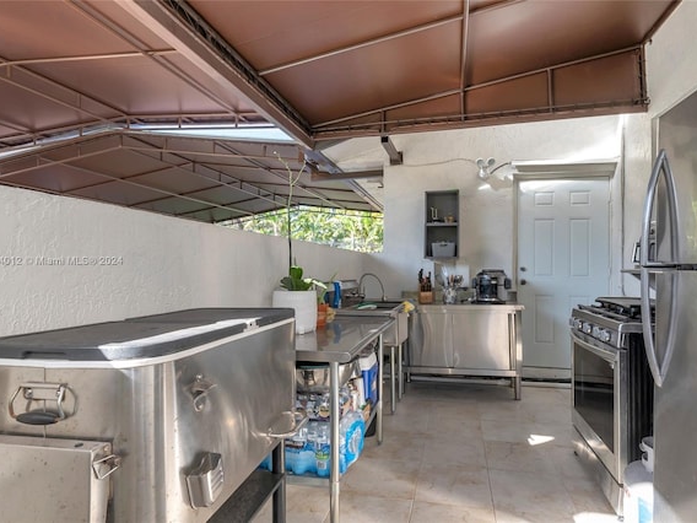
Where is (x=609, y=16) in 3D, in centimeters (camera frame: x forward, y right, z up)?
(265, 172, 162)

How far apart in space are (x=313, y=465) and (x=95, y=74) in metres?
3.20

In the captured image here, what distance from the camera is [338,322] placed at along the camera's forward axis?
262 cm

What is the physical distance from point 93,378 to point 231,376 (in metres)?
0.31

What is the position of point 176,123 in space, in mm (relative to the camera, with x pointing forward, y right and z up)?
(3953, -1648, 1323)

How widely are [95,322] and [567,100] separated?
341 centimetres

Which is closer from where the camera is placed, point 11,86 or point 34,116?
point 11,86

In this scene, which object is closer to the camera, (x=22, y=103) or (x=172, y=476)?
(x=172, y=476)

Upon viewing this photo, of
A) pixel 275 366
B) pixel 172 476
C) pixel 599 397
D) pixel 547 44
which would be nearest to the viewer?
pixel 172 476

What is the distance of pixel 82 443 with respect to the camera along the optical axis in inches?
28.3

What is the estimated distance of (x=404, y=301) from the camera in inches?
147

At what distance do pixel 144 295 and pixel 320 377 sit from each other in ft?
2.72

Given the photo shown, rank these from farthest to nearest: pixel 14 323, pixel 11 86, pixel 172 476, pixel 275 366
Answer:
pixel 11 86 > pixel 275 366 > pixel 14 323 > pixel 172 476

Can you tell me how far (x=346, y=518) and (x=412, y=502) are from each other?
364mm

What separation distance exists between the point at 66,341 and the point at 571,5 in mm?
2978

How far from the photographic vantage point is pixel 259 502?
1.23 metres

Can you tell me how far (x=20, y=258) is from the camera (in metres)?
0.95

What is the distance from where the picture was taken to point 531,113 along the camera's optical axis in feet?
10.3

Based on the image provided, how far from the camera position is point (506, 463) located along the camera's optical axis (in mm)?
2463

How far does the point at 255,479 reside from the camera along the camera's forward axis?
1.36 m

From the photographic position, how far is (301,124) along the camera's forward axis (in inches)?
131

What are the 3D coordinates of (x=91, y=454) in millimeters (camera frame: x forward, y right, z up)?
(697, -431, -325)

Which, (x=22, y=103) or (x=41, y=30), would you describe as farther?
(x=22, y=103)
